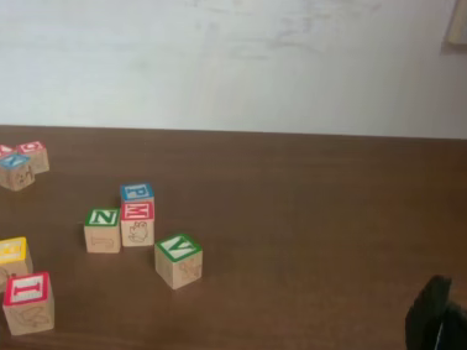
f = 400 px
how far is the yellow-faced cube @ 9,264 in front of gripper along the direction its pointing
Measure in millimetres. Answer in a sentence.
The approach depth from the fingertips to the yellow-faced cube @ 9,264 is about 187 mm.
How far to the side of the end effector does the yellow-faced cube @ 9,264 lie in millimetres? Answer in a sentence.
The lateral move that lines the hand up with the yellow-faced cube @ 9,264 is 137 mm left.
